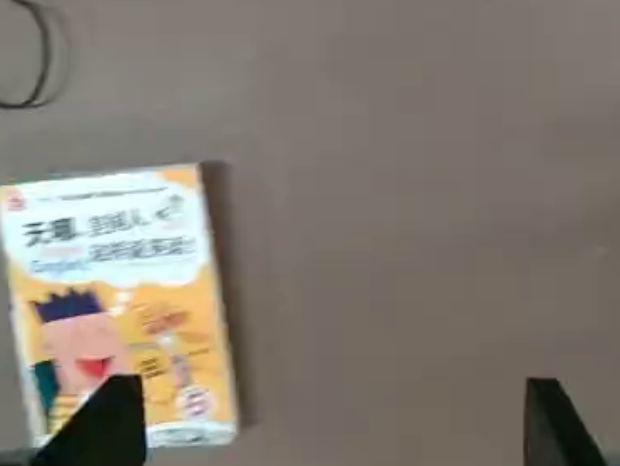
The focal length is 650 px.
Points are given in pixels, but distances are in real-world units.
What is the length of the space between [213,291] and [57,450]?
426 millimetres

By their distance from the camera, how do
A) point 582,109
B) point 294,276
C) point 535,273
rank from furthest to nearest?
point 294,276 > point 535,273 > point 582,109

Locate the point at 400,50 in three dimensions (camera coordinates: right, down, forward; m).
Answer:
(0.072, -0.145, 0.503)

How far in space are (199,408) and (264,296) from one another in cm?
10.7

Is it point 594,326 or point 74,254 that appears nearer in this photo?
point 594,326

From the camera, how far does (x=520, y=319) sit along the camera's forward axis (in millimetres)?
529

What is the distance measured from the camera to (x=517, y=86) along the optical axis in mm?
492

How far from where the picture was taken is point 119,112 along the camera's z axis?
55.4 cm

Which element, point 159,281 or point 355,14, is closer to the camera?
point 355,14

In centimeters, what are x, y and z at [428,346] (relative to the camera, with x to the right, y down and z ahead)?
(10.0, 9.5, 54.8)

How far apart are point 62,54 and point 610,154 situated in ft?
1.503

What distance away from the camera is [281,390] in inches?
22.77

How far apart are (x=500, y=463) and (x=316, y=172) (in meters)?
0.293

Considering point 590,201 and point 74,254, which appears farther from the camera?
point 74,254

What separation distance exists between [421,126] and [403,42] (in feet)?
0.223

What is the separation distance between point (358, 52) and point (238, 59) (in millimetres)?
99

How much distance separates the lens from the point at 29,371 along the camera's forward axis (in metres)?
0.591

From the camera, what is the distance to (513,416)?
1.795ft

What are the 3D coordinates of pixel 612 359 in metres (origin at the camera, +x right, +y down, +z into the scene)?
(0.249, 0.105, 0.523)

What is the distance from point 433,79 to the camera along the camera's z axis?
0.502 metres

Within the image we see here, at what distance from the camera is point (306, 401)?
57.6 centimetres

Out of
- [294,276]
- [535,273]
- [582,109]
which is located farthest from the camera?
[294,276]

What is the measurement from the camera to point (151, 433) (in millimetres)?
579
